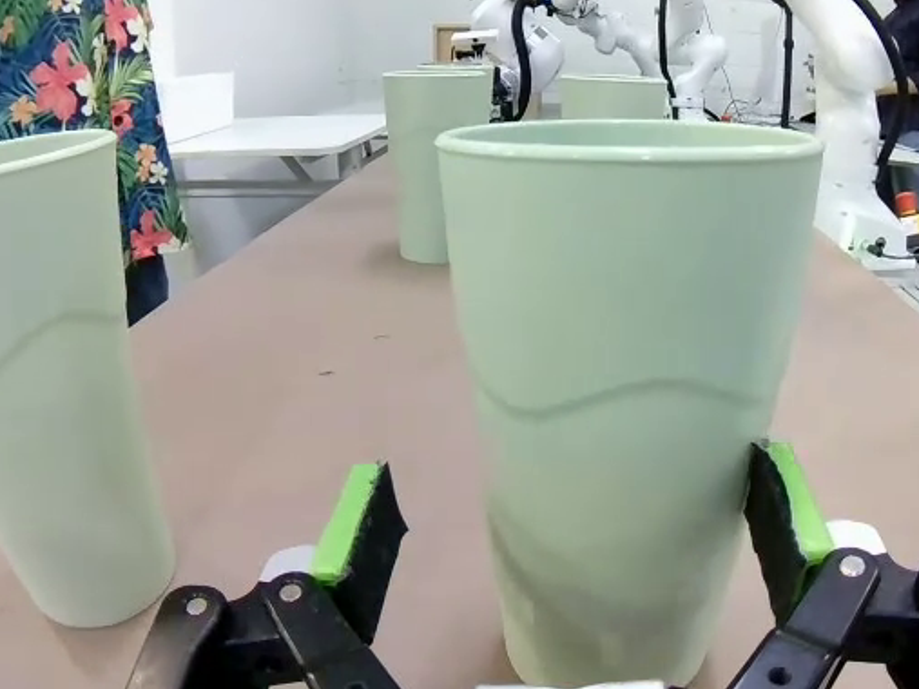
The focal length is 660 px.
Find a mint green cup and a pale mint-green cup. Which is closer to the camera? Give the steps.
Mint green cup: pixel (606, 97), depth: about 48.2 cm
Pale mint-green cup: pixel (631, 256), depth: about 10.1 cm
Compare the depths: 10.1 < 48.2
Closer: pale mint-green cup
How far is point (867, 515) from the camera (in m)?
0.249
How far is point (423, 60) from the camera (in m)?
3.659
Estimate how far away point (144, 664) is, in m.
0.069
